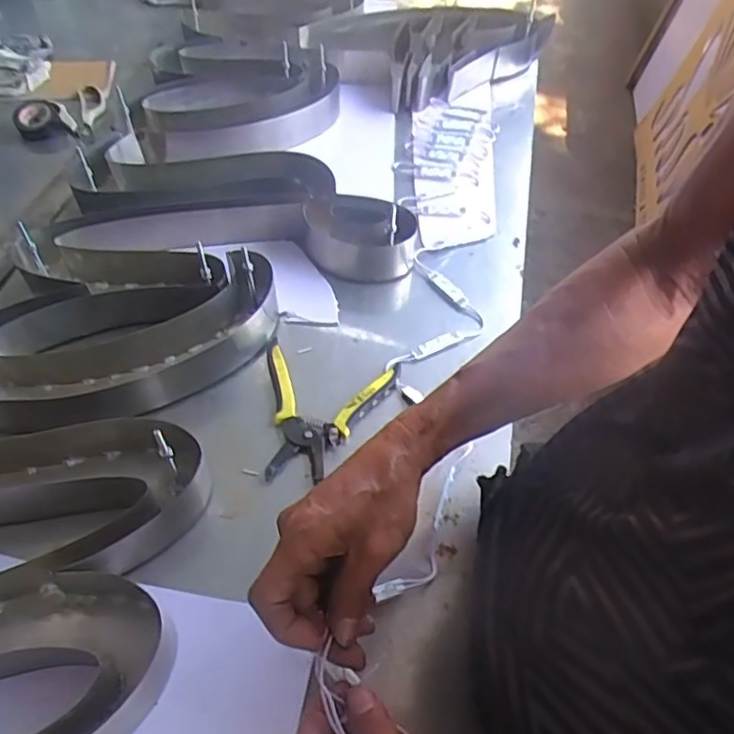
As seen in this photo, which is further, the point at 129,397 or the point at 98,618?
the point at 129,397

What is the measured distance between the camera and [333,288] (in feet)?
2.303

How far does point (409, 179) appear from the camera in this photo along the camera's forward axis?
83.0cm

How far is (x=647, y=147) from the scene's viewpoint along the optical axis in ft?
7.142

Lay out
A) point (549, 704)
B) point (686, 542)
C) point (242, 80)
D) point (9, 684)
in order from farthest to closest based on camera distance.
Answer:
point (242, 80) > point (9, 684) > point (549, 704) > point (686, 542)

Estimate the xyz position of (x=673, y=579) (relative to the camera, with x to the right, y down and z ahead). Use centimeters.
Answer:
(12.5, 8.7, 25.1)

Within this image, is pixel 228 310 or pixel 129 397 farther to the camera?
pixel 228 310

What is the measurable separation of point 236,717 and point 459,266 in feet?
1.702

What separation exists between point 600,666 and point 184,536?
1.174ft

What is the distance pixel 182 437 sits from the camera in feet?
1.773

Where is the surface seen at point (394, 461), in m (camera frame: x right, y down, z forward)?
(0.017, 0.056, 0.368)

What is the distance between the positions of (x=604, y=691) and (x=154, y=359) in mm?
499

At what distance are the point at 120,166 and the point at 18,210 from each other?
0.188m

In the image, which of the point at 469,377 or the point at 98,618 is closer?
the point at 469,377

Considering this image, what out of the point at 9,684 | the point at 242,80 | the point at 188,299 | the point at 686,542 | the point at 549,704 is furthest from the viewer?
the point at 242,80

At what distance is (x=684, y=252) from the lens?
382 millimetres

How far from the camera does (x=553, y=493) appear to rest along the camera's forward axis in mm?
342

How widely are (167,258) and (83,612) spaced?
0.355 metres

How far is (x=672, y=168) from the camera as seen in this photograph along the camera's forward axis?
198.5 centimetres

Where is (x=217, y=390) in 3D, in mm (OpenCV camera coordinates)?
(-150, 24, 615)

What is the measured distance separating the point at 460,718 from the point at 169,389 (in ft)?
1.237

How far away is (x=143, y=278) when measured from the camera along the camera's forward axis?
67.8cm

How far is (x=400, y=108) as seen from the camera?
930 millimetres
